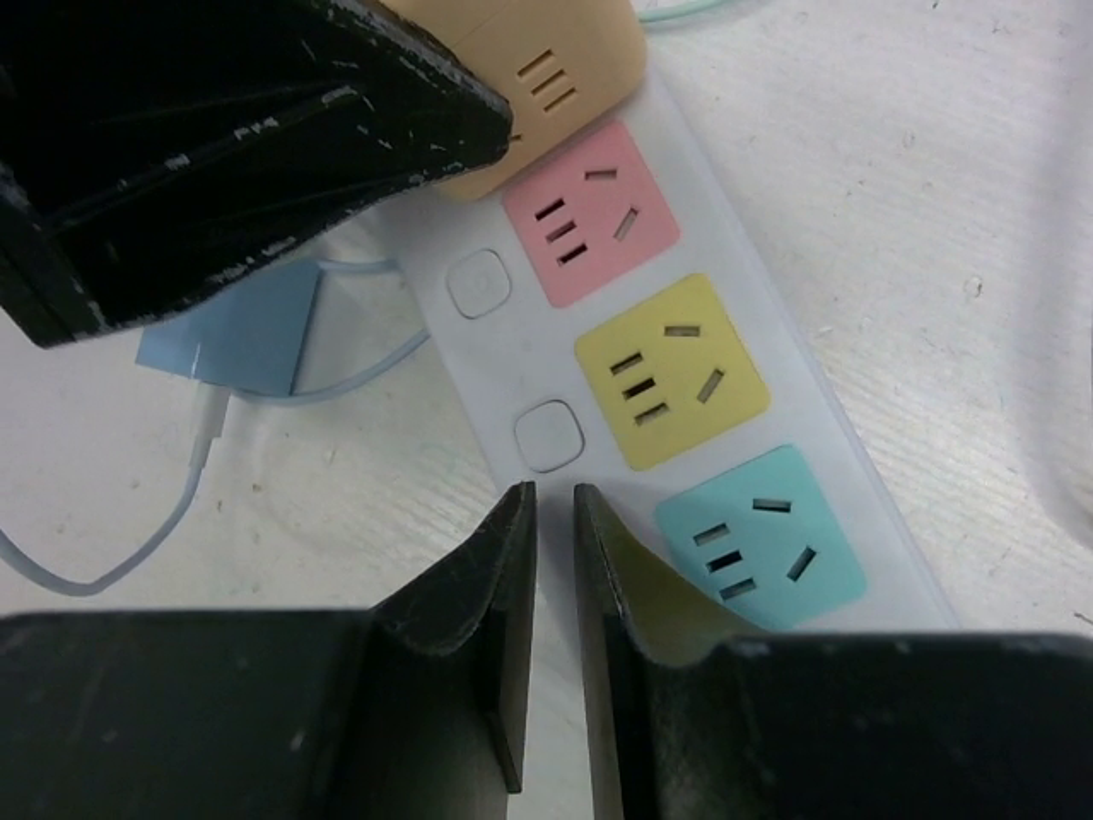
Would the gripper, opening to 2 cm, be wide enough for the yellow outlet at (670, 371)?
a: No
b: Yes
a
What displacement of the yellow outlet at (670, 371), in camera-frame left/right, up/down and forward/back, would make it coincide with the plug at (564, 60)?
a: 2.3 cm left, 5.9 cm up and 1.4 cm back
b: 2.3 cm right, 5.9 cm up and 1.4 cm back
c: 2.3 cm left, 5.9 cm down and 1.4 cm back
d: 2.3 cm right, 5.9 cm down and 1.4 cm back
a
